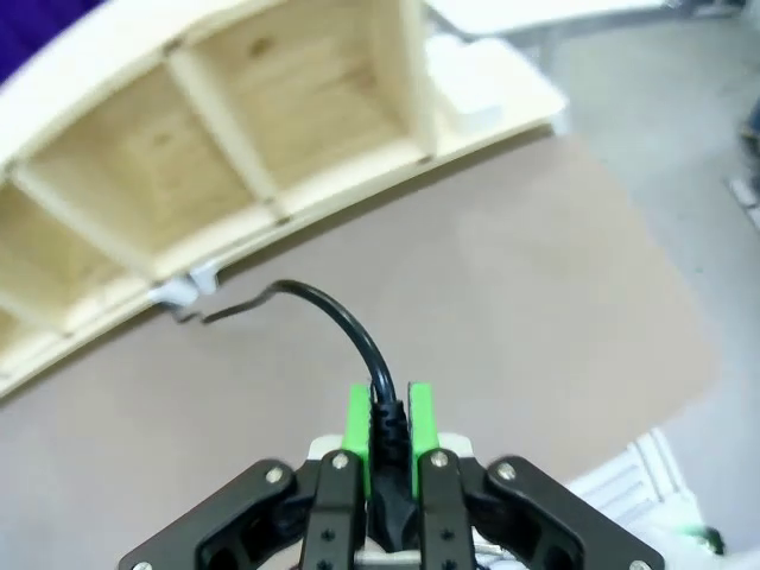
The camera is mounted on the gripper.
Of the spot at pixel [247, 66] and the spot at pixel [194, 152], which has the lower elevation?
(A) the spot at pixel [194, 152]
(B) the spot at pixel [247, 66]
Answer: A
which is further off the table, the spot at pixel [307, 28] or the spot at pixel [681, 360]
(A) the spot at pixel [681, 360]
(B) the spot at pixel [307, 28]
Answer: B
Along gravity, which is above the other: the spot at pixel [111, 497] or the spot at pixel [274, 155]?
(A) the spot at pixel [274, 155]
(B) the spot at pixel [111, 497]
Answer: A
